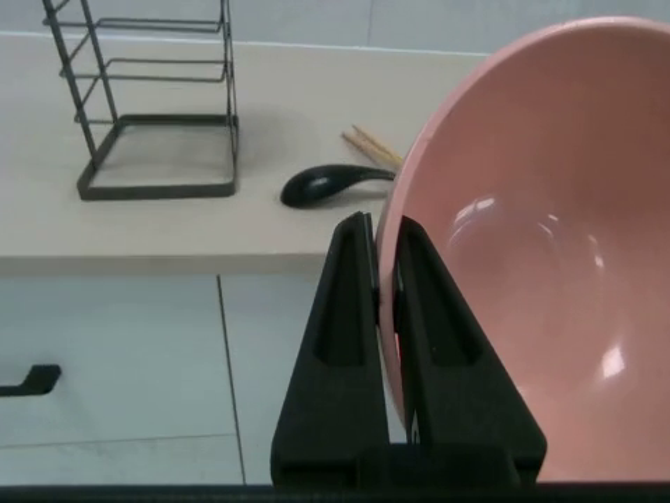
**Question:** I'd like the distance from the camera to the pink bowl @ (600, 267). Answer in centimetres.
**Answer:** 15.5 centimetres

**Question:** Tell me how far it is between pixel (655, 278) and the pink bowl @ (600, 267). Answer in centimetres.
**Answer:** 1.7 centimetres

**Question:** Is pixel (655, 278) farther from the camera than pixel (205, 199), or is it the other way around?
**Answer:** pixel (205, 199)

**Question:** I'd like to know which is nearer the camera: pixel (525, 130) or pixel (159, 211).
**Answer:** pixel (525, 130)

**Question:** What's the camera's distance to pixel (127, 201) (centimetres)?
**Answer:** 34.0 centimetres

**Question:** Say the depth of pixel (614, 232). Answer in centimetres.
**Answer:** 15.1 centimetres

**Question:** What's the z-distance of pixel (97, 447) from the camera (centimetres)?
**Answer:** 43.3 centimetres

